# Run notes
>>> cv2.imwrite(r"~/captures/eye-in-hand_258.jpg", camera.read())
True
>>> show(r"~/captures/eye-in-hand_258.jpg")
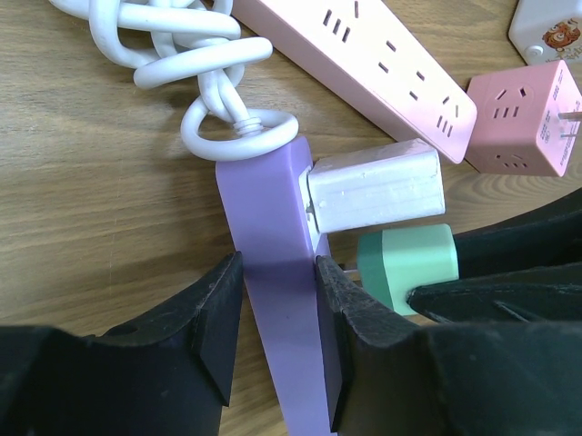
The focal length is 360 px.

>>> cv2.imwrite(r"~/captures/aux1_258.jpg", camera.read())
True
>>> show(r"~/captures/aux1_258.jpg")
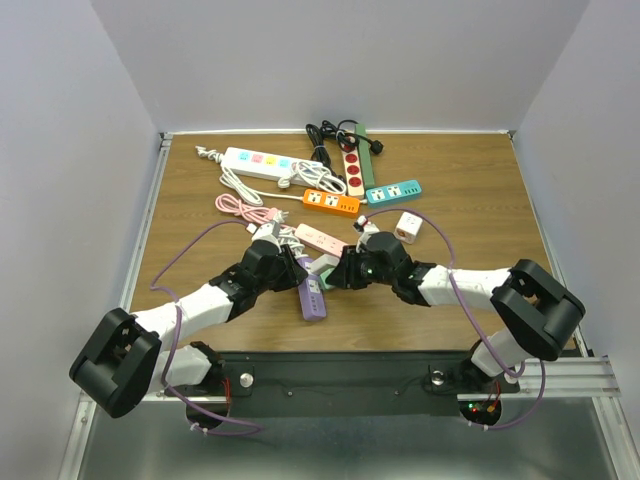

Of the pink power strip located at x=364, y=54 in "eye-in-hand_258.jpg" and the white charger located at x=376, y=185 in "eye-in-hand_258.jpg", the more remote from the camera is the pink power strip.
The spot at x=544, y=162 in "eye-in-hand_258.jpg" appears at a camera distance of 238 millimetres.
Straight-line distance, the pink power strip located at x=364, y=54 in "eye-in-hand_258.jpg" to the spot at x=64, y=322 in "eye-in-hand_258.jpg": 186 millimetres.
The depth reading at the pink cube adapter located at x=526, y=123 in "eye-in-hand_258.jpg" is 227 millimetres.
